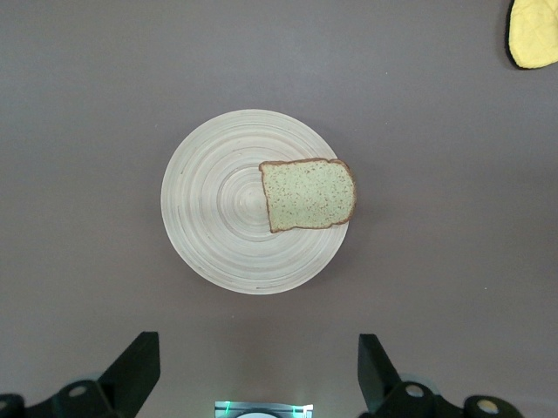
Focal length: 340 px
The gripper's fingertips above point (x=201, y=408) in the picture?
Yes.
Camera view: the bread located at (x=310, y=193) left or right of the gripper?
Pretty sure it's right.
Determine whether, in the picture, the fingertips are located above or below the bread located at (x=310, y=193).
In the picture, the fingertips are below the bread located at (x=310, y=193).
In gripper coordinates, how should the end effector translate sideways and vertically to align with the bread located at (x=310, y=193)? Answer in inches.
Move 2.1 inches right and 2.4 inches up.
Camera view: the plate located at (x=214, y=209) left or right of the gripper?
Pretty sure it's left.
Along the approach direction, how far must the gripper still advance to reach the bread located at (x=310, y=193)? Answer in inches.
Approximately 14.1 inches.
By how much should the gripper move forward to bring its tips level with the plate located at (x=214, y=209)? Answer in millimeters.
Approximately 399 millimeters.
